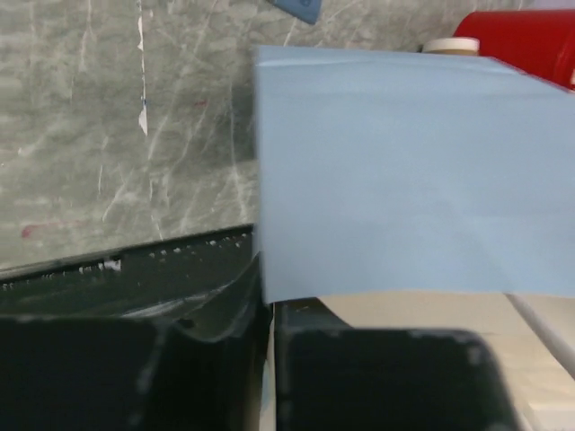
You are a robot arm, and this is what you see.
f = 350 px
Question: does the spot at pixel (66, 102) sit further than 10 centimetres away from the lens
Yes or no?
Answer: yes

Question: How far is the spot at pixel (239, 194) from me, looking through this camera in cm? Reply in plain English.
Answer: 37.3 centimetres or so.

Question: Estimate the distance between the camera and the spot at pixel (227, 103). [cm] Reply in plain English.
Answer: Its depth is about 32.4 centimetres.

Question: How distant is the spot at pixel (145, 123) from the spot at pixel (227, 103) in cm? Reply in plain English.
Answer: It comes to 7.6 centimetres.

